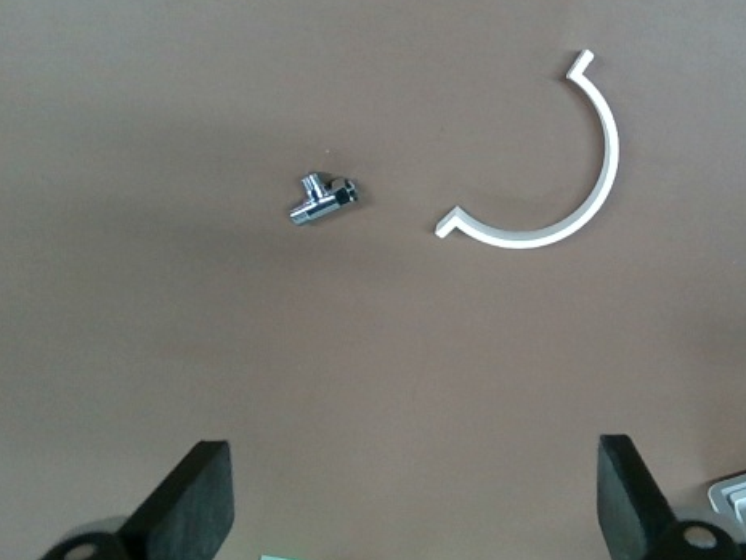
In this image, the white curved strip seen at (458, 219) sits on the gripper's right.
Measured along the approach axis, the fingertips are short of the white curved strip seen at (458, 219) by 37.2 centimeters.
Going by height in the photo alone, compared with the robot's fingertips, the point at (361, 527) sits lower.
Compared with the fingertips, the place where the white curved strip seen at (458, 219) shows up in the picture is higher.
